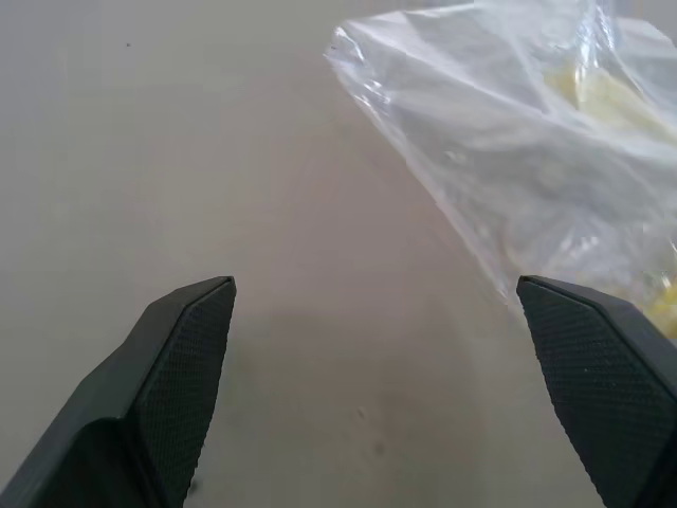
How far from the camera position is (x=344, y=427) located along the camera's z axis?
0.10 m

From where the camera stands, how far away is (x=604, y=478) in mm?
71

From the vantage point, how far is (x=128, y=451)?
58mm

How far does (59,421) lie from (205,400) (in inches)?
1.09

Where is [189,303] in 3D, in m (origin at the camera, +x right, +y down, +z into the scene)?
(-0.027, 0.009, 0.079)

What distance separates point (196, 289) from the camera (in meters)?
0.09

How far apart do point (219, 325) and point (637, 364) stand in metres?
0.08

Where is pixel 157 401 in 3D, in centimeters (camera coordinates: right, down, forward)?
(-2.6, 2.2, 6.2)

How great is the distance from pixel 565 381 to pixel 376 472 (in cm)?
4.4

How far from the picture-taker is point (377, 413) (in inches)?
3.94

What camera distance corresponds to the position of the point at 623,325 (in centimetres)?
6.8

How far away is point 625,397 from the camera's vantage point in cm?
6.7

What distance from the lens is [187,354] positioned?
0.240 feet
